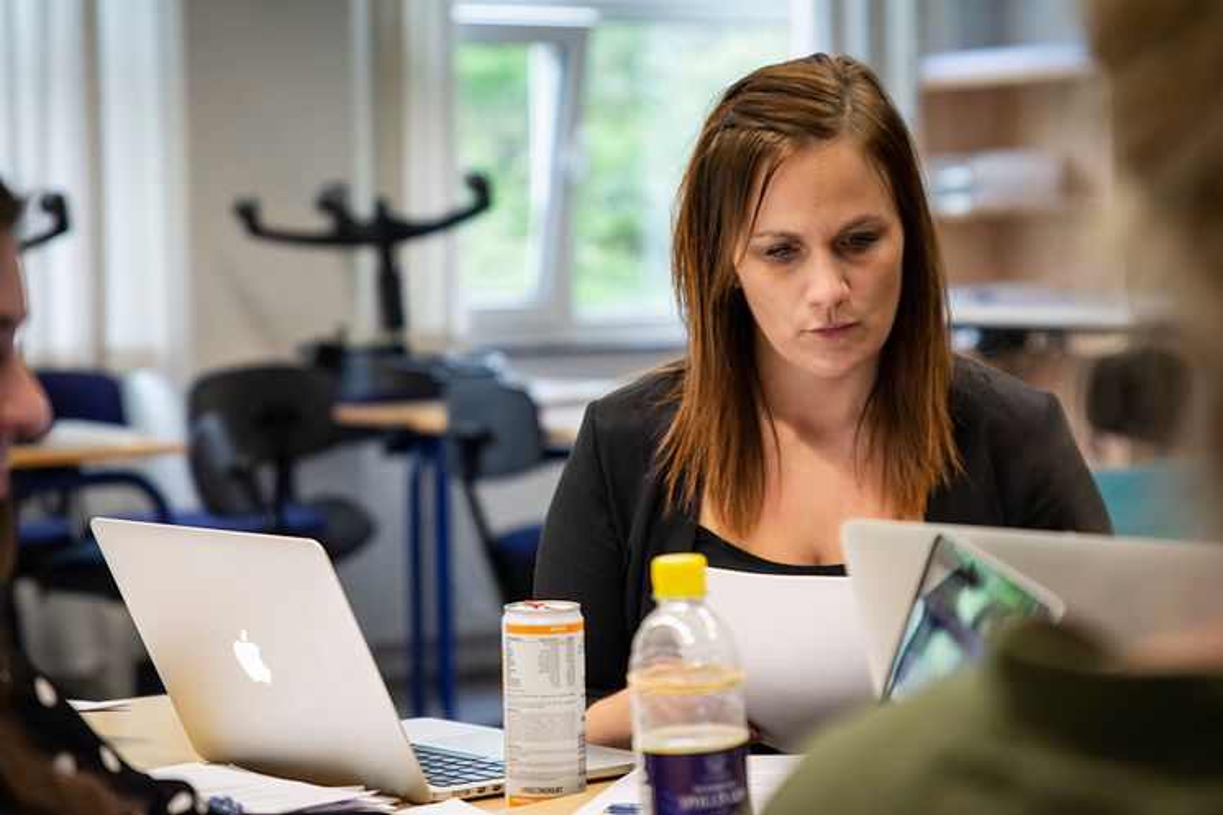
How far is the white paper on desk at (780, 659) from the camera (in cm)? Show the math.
Endpoints: (789, 575), (789, 751)
True size ≈ 13.4 cm
Size in the image = 751 - 575 = 176 px
Focal length ≈ 3220 px
Distance from the camera = focal length × true size / size in the image = 3220 × 13.4 / 176 = 245.2 cm
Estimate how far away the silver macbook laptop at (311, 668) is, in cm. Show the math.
Endpoints: (91, 526), (501, 790)
True size ≈ 34.8 cm
Size in the image = √((501 - 91)² + (790 - 526)²) = 488 px
Distance from the camera = focal length × true size / size in the image = 3220 × 34.8 / 488 = 229.6 cm
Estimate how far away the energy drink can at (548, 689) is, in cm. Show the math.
Endpoints: (543, 599), (545, 800)
True size ≈ 14.0 cm
Size in the image = √((545 - 543)² + (800 - 599)²) = 201 px
Distance from the camera = focal length × true size / size in the image = 3220 × 14.0 / 201 = 224.3 cm
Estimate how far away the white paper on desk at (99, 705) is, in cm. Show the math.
Endpoints: (67, 702), (131, 701)
True size ≈ 5.2 cm
Size in the image = √((131 - 67)² + (702 - 701)²) = 64 px
Distance from the camera = focal length × true size / size in the image = 3220 × 5.2 / 64 = 261.6 cm
